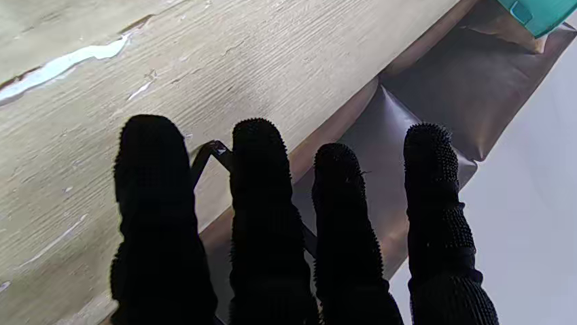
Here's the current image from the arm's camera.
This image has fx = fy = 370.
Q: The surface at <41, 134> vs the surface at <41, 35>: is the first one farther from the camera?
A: Yep
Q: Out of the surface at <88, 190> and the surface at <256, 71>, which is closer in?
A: When the surface at <88, 190> and the surface at <256, 71> are compared by distance to the camera, the closer is the surface at <88, 190>.
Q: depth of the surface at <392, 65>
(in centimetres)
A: The distance from the camera to the surface at <392, 65> is 58.3 centimetres.
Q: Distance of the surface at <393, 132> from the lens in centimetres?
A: Seen from the camera, the surface at <393, 132> lies at a depth of 54.9 centimetres.
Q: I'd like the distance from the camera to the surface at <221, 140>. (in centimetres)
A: Relative to the camera, the surface at <221, 140> sits at a depth of 33.1 centimetres.
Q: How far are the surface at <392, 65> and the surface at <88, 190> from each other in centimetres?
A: The segment joining the surface at <392, 65> and the surface at <88, 190> has a length of 48.3 centimetres.
